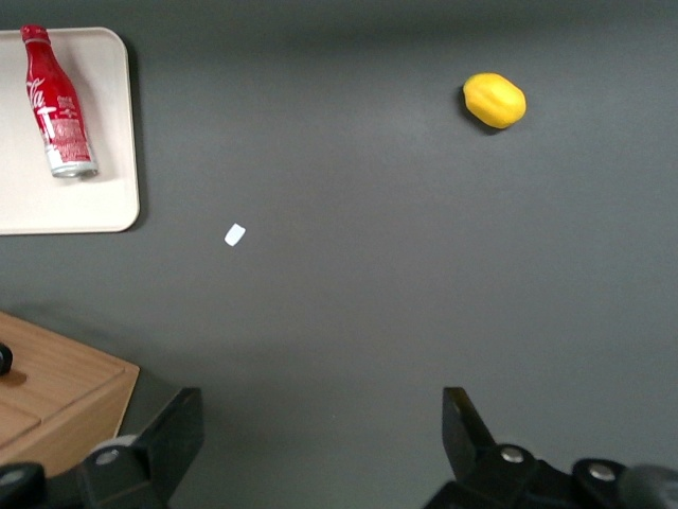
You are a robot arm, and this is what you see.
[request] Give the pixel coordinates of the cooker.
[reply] I don't see any cooker in this image.
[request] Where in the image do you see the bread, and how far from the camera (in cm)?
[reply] I don't see any bread in this image.
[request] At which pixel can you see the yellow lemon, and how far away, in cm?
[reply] <495, 100>, 49 cm
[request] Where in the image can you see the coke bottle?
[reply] <56, 103>
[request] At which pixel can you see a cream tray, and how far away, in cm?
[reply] <101, 195>, 56 cm
